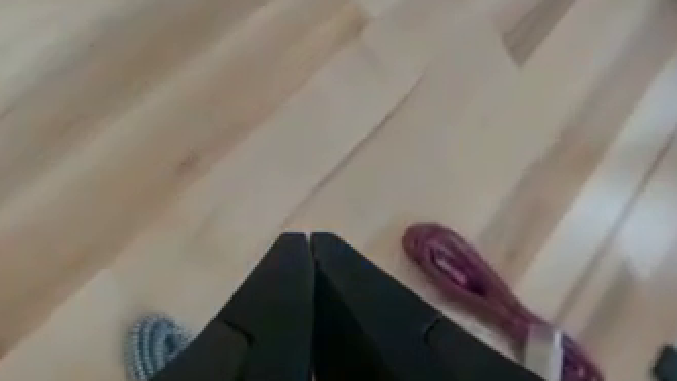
The camera sees the spot at 596,168 at a depth of 19 inches.
The camera sees the spot at 604,133 at a depth of 19 inches.
The camera sees the spot at 645,290 at a depth of 19 inches.
